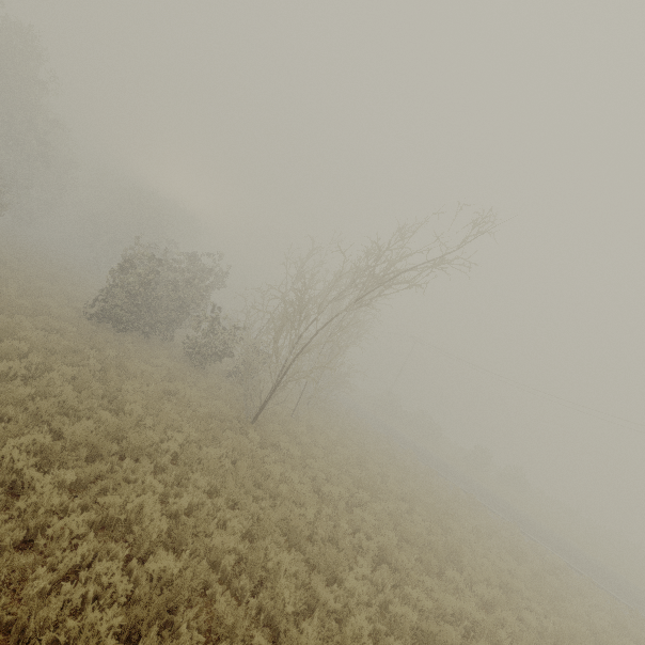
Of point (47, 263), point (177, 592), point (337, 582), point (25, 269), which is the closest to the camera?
point (177, 592)

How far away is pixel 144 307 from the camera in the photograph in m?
20.1

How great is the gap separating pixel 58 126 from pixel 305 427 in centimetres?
3390

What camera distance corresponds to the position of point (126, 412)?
10.2 m

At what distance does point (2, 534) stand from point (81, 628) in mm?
1950

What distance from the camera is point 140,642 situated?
415 cm

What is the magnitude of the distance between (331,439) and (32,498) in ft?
52.3

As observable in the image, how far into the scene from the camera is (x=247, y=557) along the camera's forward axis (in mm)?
6327

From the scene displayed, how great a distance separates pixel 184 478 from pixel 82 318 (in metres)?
13.5

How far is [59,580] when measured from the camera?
4.83m

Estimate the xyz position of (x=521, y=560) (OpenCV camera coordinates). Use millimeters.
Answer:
(8394, 10050, 14543)

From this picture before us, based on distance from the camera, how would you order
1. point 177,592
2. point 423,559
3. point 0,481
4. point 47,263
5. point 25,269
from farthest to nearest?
point 47,263
point 25,269
point 423,559
point 0,481
point 177,592

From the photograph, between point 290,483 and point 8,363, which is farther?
point 290,483

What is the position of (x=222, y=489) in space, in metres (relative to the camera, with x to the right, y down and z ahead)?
(-2.53, 4.22, 8.56)

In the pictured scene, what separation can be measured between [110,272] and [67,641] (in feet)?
59.0

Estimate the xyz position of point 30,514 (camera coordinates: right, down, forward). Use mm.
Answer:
(-4473, 2936, 5140)

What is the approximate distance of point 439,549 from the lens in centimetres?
1118

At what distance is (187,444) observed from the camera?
986 centimetres

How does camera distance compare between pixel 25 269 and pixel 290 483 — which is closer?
pixel 290 483

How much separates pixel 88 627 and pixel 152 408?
25.8ft
